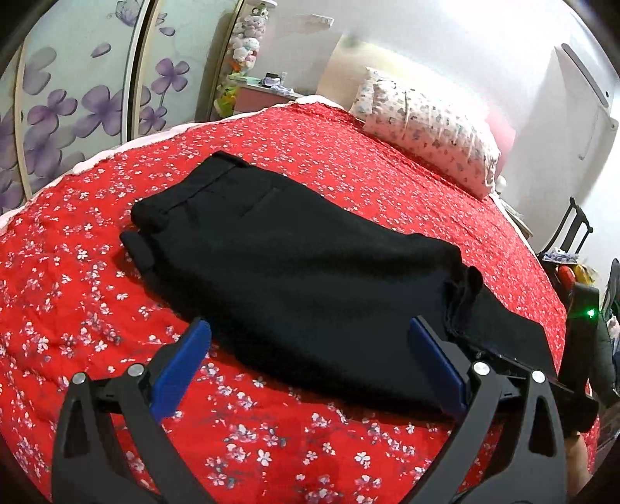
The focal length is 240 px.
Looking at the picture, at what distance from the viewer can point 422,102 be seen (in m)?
0.83

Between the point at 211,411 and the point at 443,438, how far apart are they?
0.598ft

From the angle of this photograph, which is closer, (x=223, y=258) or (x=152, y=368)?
(x=152, y=368)

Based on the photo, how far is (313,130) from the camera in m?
0.68

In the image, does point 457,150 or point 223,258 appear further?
point 457,150

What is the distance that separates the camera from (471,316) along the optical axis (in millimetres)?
250

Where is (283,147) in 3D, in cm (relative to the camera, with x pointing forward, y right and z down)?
(47.7, -5.6, -22.8)

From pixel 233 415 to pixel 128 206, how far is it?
0.769 ft

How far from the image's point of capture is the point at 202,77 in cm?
130.9

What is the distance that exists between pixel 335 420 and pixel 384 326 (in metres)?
0.10

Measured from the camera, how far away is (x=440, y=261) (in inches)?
11.29

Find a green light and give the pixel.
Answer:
(591, 313)

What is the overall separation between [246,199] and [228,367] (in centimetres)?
16.3

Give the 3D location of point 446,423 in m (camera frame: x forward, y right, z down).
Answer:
(0.144, 0.121, 0.150)

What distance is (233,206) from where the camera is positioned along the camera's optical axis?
0.724 feet

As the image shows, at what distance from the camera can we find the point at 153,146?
311mm

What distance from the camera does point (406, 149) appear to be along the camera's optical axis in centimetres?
90.3

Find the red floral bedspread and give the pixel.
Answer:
(97, 294)

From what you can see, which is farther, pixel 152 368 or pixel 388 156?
pixel 388 156

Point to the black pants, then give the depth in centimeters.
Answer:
[294, 267], 19.6 centimeters
